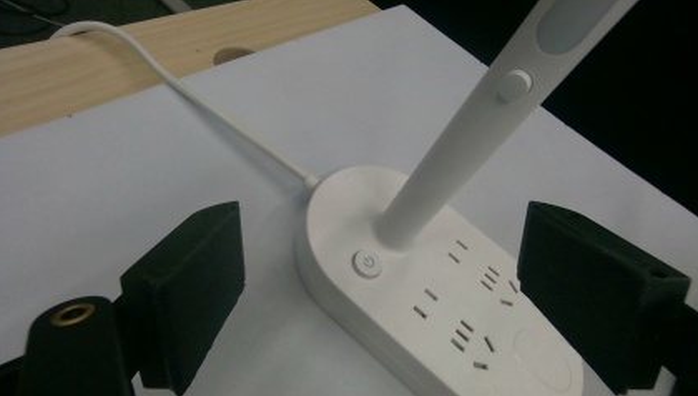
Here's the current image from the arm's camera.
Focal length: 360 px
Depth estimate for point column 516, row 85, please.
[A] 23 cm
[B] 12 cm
B
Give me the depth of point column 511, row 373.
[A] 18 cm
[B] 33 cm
A
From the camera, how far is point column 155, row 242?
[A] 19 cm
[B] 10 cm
A
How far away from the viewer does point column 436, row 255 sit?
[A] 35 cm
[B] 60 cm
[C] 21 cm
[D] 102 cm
C
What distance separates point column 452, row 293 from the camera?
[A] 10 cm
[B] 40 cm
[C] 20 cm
C
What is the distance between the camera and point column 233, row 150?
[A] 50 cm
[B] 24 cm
B
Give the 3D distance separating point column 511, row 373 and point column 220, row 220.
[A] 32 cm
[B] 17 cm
B
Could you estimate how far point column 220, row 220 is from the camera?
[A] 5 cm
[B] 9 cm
B
